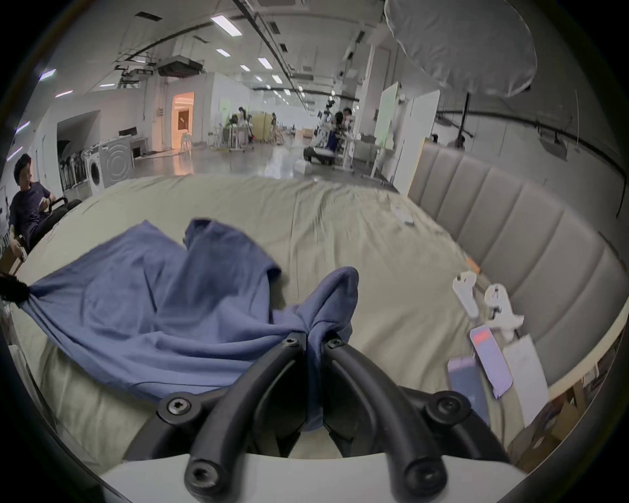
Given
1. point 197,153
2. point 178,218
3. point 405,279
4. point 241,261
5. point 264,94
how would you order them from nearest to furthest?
point 241,261 < point 405,279 < point 178,218 < point 197,153 < point 264,94

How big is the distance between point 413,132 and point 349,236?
2958mm

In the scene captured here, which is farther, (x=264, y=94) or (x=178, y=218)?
(x=264, y=94)

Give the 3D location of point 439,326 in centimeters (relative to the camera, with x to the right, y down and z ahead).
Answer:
(23.8, 14.3, 28.6)

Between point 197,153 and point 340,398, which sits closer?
point 340,398

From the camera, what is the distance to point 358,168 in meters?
4.085

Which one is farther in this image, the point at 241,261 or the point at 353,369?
the point at 241,261

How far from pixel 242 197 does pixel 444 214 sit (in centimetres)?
80.7

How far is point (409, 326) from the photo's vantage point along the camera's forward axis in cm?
28.3

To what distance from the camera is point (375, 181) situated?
3.400 meters

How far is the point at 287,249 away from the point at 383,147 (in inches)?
140.31

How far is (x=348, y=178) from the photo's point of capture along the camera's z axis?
3.177m

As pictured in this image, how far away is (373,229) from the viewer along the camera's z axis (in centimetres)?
55.7

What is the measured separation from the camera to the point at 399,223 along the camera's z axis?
0.627 metres

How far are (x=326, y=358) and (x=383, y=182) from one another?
12.194ft

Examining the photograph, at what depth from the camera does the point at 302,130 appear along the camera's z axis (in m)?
5.845

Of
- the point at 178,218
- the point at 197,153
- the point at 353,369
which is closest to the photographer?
the point at 353,369

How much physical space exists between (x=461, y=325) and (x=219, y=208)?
71.8 cm

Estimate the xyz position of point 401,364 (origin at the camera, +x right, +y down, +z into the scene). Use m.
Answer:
(0.129, 0.169, 0.226)

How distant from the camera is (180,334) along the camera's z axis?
190 millimetres

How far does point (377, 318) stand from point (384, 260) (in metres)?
0.179

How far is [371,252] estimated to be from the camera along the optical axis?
451mm

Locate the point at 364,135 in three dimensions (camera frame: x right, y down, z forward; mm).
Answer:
(975, -2266, 3097)
